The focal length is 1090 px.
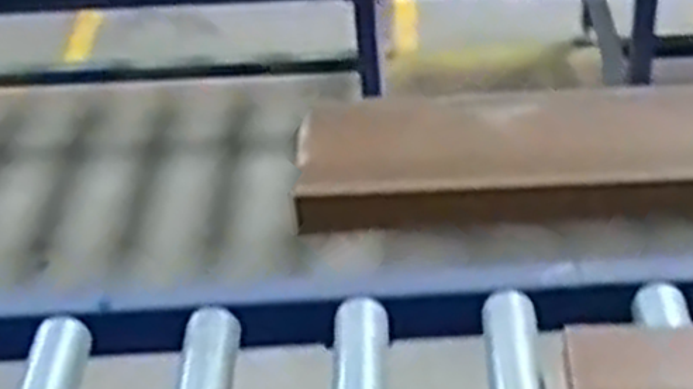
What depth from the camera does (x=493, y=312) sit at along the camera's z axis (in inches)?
47.55

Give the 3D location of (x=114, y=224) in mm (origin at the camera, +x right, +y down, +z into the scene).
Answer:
(-518, 71, 2529)

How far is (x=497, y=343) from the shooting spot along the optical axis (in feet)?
3.81

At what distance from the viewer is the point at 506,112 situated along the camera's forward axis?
0.88 meters

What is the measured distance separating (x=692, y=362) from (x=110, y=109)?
5.767 feet

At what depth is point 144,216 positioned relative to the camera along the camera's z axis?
8.340 ft

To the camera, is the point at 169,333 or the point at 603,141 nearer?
the point at 603,141

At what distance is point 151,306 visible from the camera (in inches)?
50.72

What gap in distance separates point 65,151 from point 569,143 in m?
1.89

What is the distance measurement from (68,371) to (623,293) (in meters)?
0.63

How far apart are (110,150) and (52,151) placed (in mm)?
149

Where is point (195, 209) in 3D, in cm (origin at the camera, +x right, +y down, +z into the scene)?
(-34.5, 3.7, 256.9)

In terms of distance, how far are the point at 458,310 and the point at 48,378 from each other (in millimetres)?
463

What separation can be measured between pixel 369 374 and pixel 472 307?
0.18m

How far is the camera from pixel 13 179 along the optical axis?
259.7 cm

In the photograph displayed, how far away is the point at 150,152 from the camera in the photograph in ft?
8.34

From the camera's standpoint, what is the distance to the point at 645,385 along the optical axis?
1048mm

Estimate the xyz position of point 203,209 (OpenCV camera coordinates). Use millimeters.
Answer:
(-327, 37, 2581)

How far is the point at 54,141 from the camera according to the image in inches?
102.25
